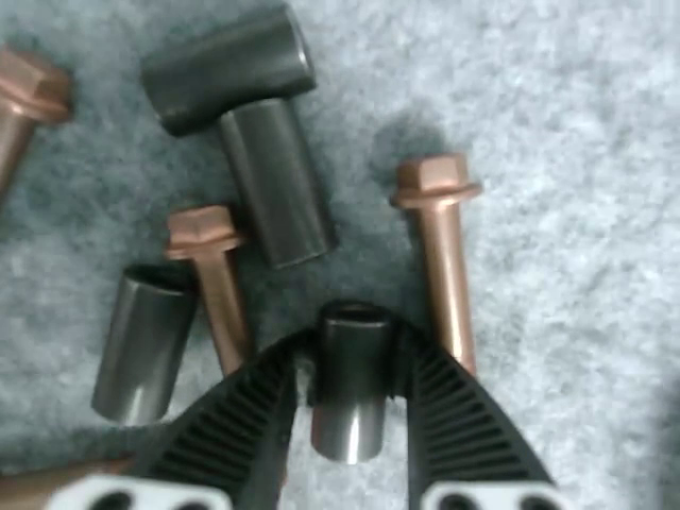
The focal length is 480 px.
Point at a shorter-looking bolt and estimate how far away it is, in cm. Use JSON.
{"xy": [216, 277], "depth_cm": 10.7}
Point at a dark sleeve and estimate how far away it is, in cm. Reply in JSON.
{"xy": [351, 373], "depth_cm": 10.6}
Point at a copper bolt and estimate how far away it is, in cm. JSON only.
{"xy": [443, 267], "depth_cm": 10.6}
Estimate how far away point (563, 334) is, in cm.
11.9
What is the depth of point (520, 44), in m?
0.106
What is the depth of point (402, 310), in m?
0.119
